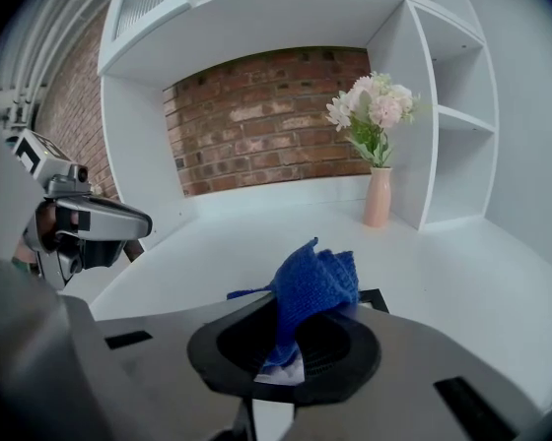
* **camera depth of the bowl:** No bowl in view.
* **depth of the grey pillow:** Not in frame.
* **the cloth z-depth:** 77 millimeters.
